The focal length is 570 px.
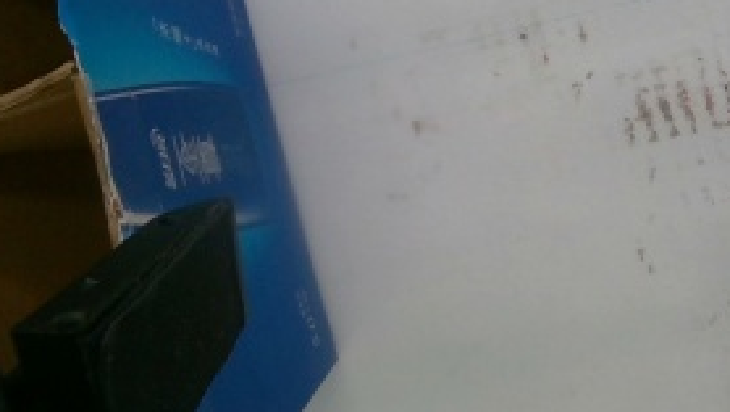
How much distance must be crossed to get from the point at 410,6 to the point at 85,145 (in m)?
0.186

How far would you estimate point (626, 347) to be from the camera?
31.1 centimetres

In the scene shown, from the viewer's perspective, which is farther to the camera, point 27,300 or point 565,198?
point 565,198

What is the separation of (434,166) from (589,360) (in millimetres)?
142

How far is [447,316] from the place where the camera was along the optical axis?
328 mm

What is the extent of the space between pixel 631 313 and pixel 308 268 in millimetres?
184

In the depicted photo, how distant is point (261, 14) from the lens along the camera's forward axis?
32.7cm

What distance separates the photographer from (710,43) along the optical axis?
0.282 meters

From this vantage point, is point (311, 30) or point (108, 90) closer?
point (108, 90)

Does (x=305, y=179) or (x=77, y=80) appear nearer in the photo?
(x=77, y=80)

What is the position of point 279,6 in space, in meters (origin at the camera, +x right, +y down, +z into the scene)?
(-0.047, -0.112, 0.325)

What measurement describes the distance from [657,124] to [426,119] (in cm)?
12.7

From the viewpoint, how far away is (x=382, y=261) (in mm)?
331

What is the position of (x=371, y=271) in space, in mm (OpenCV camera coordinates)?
(5, 38, 333)

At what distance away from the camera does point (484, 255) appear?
0.320 m

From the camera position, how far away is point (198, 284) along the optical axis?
0.274 ft

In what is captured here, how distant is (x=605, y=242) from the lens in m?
0.306

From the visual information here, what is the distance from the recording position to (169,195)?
206 millimetres

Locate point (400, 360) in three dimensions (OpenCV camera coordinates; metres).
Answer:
(0.022, 0.090, 0.337)

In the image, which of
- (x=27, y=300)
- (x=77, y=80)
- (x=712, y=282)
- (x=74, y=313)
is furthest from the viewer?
(x=712, y=282)

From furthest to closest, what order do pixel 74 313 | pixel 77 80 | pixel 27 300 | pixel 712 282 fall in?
pixel 712 282 > pixel 27 300 > pixel 77 80 > pixel 74 313

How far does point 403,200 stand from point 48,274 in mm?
174

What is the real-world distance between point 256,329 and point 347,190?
107 millimetres
